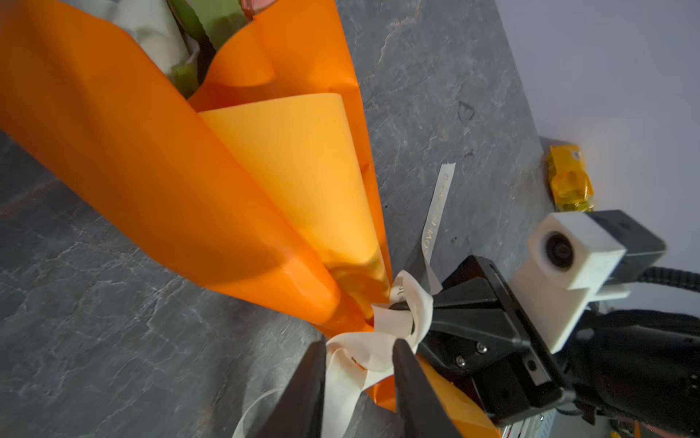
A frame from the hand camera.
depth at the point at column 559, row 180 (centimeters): 51
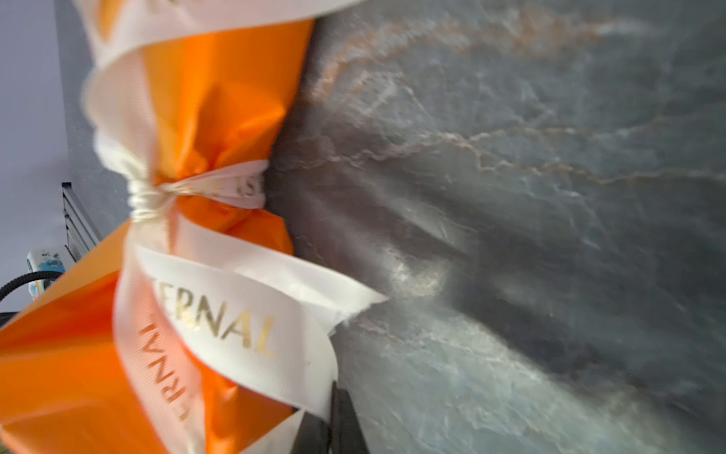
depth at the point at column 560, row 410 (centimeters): 11
